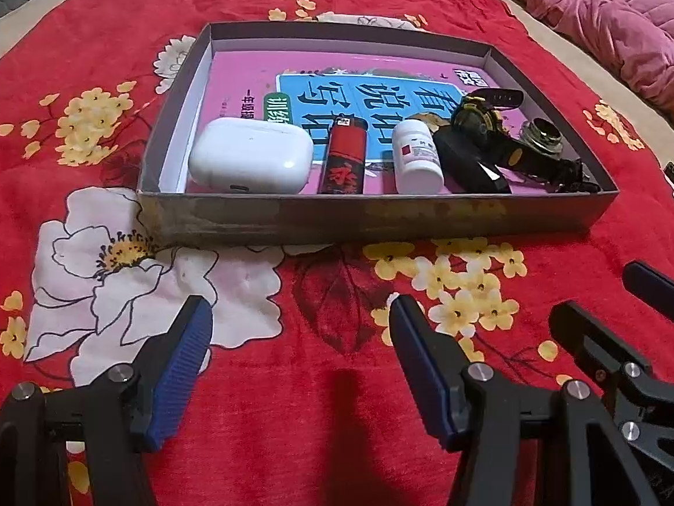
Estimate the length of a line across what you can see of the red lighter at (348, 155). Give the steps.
Physical size ≈ 2.2 cm
Endpoints: (326, 154), (364, 157)
Size in the image = √((364 − 326)² + (157 − 154)²) = 38 px
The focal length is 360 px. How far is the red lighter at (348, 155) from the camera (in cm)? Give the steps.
Depth = focal length × physical size / size in the image = 360 × 2.2 / 38 = 20.8 cm
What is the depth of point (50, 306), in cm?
13.2
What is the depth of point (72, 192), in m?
0.177
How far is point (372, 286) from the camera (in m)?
0.171
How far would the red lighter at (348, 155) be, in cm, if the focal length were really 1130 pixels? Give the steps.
Depth = focal length × physical size / size in the image = 1130 × 2.2 / 38 = 65.4 cm
